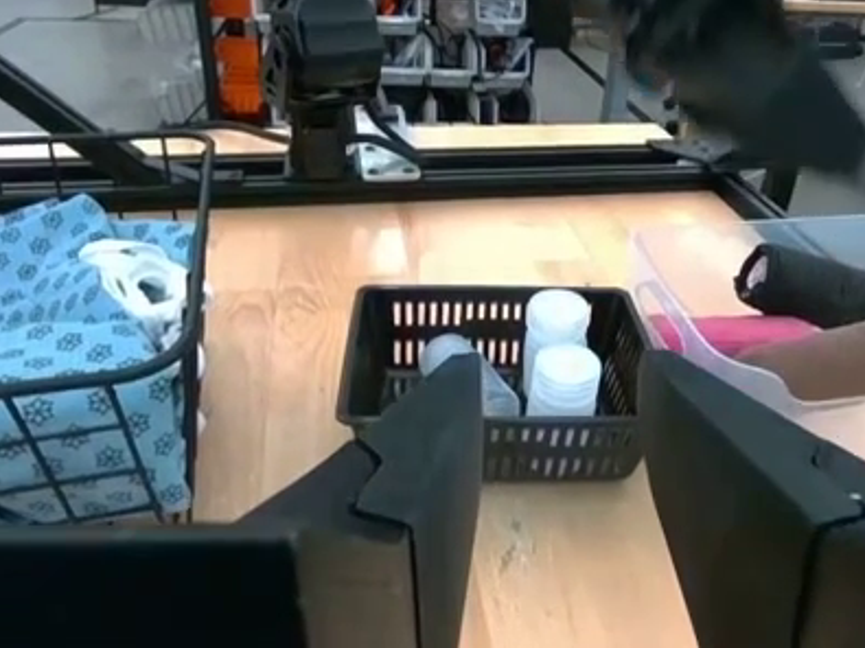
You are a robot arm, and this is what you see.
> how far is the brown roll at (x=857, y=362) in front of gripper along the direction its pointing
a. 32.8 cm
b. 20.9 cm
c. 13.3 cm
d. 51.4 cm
b. 20.9 cm
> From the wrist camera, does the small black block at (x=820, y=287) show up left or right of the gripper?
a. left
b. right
b. right
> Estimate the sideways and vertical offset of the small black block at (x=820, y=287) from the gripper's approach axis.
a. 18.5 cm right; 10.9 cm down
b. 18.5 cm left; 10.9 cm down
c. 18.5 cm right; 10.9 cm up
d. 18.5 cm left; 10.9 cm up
a. 18.5 cm right; 10.9 cm down
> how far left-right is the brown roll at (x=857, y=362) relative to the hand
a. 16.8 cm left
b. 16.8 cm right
b. 16.8 cm right
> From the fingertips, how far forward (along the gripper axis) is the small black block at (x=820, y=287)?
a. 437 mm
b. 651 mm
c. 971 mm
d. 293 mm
d. 293 mm
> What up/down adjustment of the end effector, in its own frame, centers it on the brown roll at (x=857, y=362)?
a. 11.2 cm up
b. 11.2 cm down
b. 11.2 cm down
